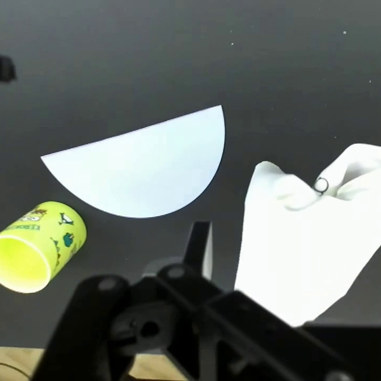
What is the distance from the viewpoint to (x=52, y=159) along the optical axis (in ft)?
1.854

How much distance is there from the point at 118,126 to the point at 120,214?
0.130m

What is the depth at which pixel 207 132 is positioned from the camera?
48.9cm

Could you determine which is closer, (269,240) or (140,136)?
(269,240)

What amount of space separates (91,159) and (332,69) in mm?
331

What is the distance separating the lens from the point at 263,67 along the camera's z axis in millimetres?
438

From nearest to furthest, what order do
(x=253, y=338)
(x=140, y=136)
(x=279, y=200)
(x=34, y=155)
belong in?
(x=253, y=338) < (x=279, y=200) < (x=140, y=136) < (x=34, y=155)

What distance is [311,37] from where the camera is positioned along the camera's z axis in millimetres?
412

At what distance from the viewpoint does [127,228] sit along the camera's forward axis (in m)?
0.584

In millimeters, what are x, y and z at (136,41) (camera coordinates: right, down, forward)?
(-61, -173, 465)

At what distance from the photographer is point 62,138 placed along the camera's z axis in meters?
0.546

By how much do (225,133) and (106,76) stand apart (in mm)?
160

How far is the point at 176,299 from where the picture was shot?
0.106 metres

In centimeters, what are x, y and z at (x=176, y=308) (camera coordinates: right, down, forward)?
(-0.4, 3.2, 10.7)

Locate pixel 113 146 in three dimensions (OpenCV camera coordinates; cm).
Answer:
(-9.9, -5.8, 53.1)

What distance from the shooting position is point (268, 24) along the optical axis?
41.8cm

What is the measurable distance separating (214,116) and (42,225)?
0.268 meters

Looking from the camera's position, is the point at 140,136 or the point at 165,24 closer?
the point at 165,24

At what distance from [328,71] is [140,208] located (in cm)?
30.9

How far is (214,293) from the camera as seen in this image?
102 mm

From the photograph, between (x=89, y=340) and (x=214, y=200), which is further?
(x=214, y=200)

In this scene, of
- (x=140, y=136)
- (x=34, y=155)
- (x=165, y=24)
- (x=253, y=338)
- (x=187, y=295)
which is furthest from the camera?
(x=34, y=155)

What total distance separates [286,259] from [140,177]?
34.1 cm
